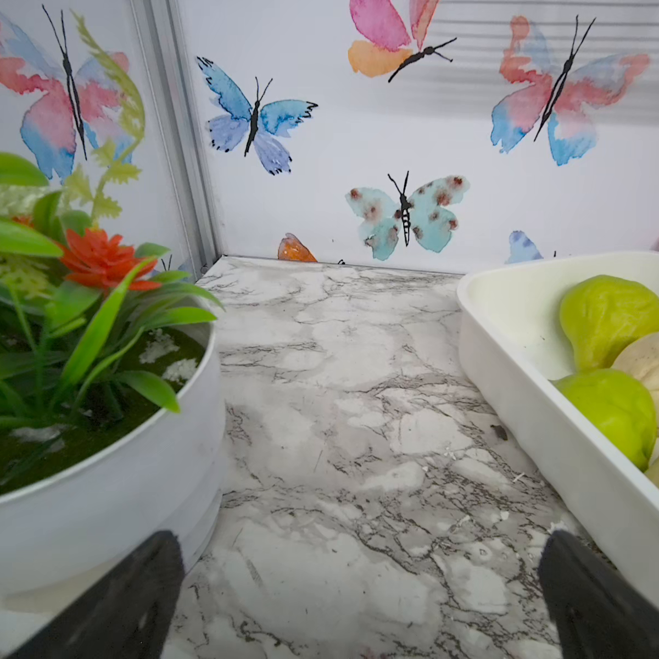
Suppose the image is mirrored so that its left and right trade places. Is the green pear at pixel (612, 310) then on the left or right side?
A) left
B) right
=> A)
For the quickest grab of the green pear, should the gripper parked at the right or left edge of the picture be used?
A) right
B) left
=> A)
